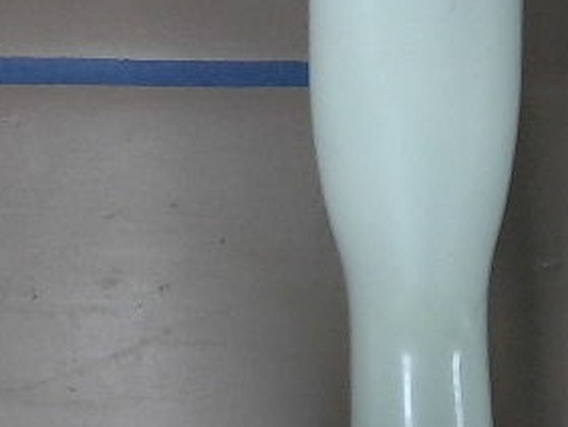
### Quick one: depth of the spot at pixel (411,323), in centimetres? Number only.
15.6

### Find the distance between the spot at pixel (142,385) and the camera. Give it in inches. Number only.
14.8

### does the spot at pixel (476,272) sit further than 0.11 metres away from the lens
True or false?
true

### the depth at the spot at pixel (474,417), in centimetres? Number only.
15.4

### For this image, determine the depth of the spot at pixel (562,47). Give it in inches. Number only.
13.9

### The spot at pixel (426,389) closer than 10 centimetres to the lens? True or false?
false

